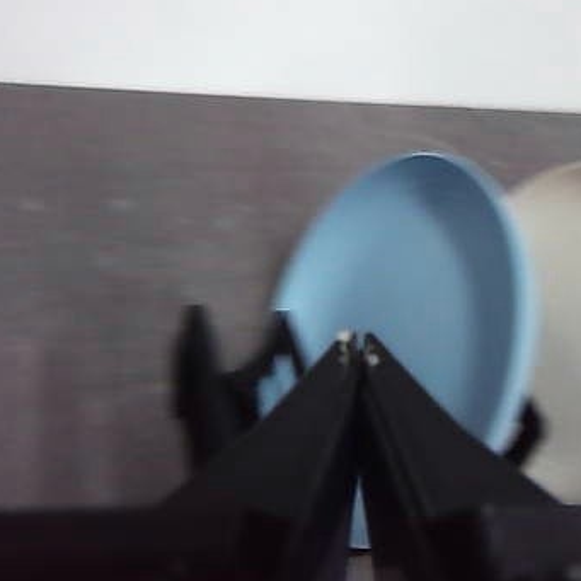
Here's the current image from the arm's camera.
1. Where does the blue plate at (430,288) sit laterally compared with the fingertips? Tell me briefly.
For the blue plate: 4.0 cm right.
2. What's the approach-axis offset to the blue plate from the fingertips? Tell me briefly.
That'd be 26.3 cm.
